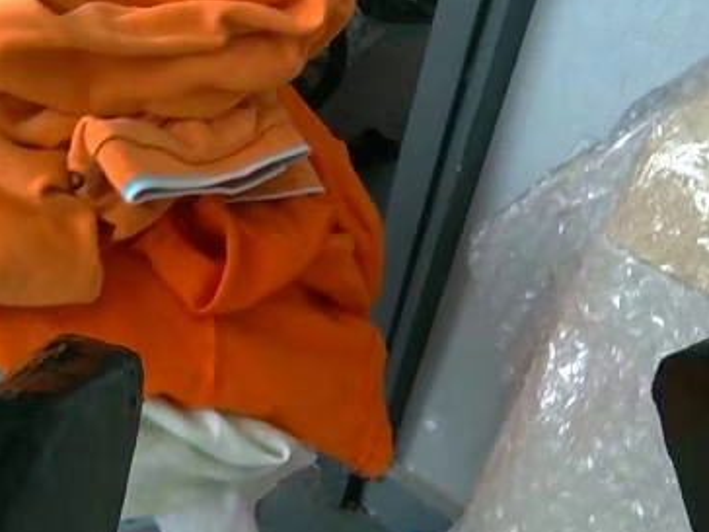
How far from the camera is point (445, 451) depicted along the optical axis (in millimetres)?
1002

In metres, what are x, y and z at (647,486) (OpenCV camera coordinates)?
(0.090, 0.068, 0.242)

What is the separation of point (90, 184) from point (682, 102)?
0.660 feet

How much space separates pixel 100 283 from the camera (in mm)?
297

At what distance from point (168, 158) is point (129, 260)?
4.5 cm

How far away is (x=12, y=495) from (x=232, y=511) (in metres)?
0.309

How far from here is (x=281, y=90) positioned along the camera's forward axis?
0.402m

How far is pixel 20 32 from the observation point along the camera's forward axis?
265 mm

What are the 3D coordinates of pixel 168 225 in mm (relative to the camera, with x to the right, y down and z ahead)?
(-75, -16, 321)

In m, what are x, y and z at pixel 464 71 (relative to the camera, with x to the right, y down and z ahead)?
(0.112, -0.197, 0.822)

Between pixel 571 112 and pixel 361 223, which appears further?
pixel 571 112

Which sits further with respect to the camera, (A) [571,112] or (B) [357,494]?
(B) [357,494]

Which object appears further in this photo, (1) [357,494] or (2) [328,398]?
(1) [357,494]

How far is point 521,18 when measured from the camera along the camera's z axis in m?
0.802

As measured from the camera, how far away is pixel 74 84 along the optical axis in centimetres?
28.7

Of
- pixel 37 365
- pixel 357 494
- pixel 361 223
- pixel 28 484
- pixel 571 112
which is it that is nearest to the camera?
pixel 28 484

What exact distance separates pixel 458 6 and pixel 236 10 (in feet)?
1.703

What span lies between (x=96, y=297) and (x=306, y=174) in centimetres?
13.7

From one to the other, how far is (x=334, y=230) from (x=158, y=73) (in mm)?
133

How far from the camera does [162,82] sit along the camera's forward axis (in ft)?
1.022

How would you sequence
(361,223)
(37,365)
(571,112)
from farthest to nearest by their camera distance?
1. (571,112)
2. (361,223)
3. (37,365)

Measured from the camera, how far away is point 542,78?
0.818 metres

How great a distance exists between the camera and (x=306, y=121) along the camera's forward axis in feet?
1.374
